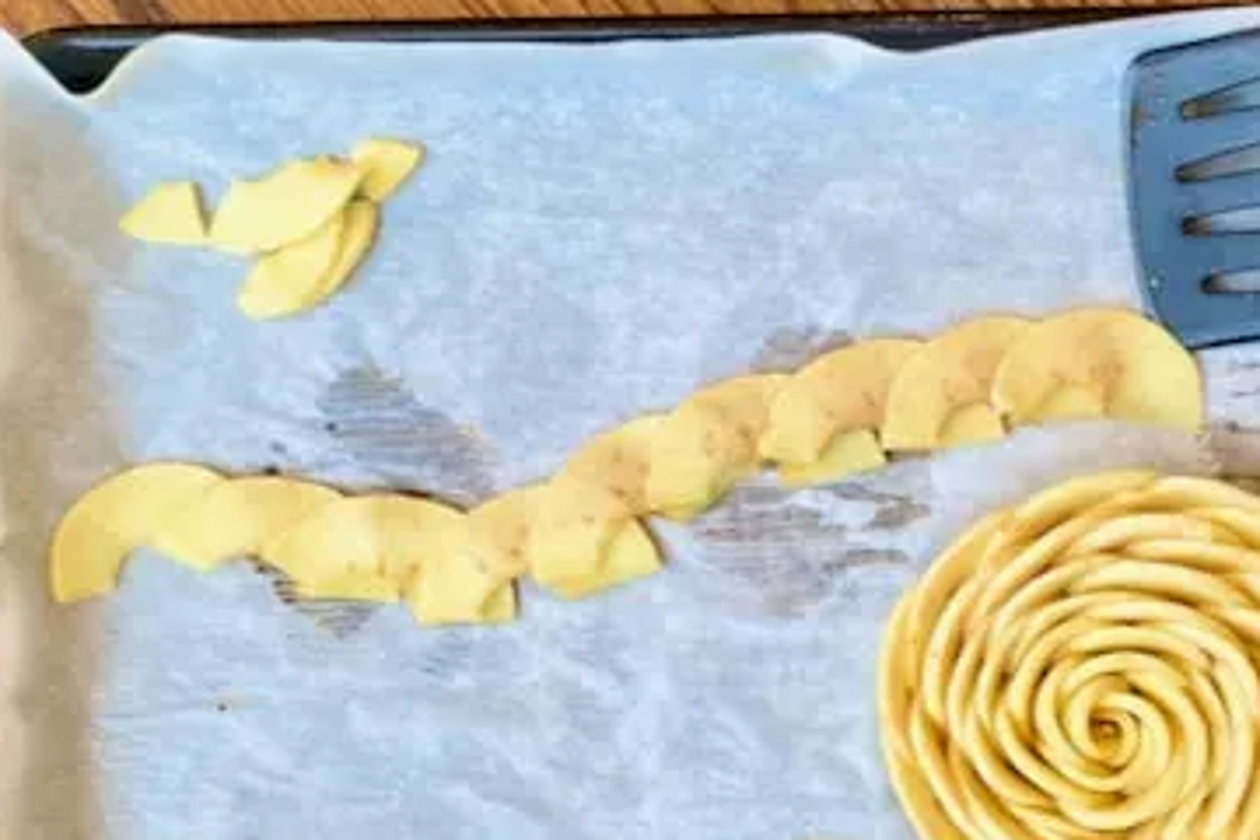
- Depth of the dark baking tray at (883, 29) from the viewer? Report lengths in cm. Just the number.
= 88.2
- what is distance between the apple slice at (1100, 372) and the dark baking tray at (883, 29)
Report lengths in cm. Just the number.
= 11.1
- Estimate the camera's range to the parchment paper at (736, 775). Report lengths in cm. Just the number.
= 89.0
